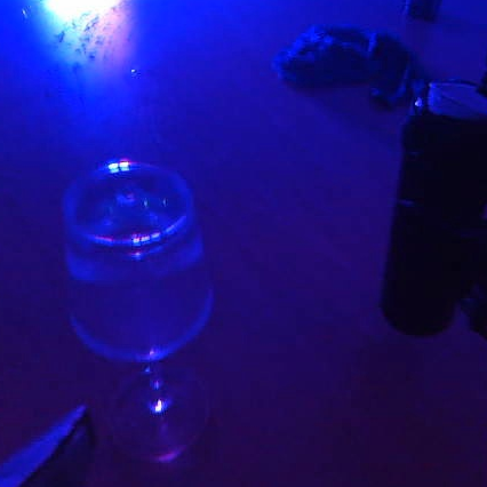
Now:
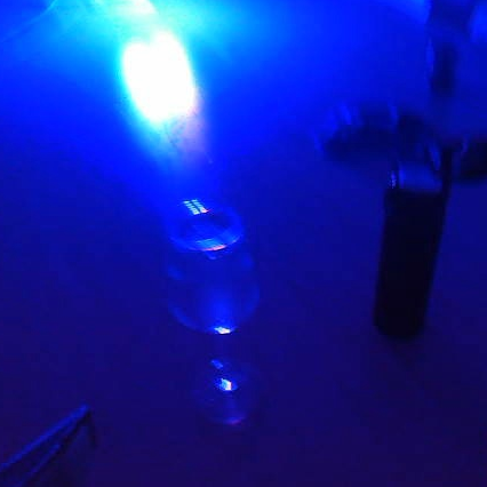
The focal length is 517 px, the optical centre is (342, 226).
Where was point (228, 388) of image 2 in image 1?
[159, 408]
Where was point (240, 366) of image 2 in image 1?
[178, 377]
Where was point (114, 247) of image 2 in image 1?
[2, 193]
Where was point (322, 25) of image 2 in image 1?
out of view
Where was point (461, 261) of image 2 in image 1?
hidden
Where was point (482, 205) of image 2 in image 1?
hidden
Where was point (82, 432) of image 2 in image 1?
on the gripper
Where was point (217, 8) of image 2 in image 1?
out of view
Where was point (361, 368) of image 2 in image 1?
[341, 378]
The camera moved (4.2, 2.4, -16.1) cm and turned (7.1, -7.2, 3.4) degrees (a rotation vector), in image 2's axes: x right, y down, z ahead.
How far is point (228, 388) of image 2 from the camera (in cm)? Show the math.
In image 1: (159, 408)
Lens distortion: small
With the camera's turn undone = (159, 408) rotated by (-7.1, 7.2, -3.4) degrees = (235, 485)
Shift in y = 485 - 388 = 97 px
Pixels from centre = 485 - 226 = 259 px
Depth = (focal length * move down - pixels from centre * move ahead) / shift = (517 * 2.4 - 259 * (-16.1)) / 97 = (1240.8 - (-4169.9)) / 97 = 5410.7 / 97 = 55.8 cm
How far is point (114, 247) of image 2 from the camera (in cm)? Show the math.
In image 1: (2, 193)
Lens distortion: small
With the camera's turn undone = (2, 193) rotated by (-7.1, 7.2, -3.4) degrees = (88, 274)
Shift in y = 274 - 247 = 27 px
Pixels from centre = 274 - 226 = 48 px
Depth = (focal length * move down - pixels from centre * move ahead) / shift = (517 * 2.4 - 48 * (-16.1)) / 27 = (1240.8 - (-772.8)) / 27 = 2013.6 / 27 = 74.6 cm
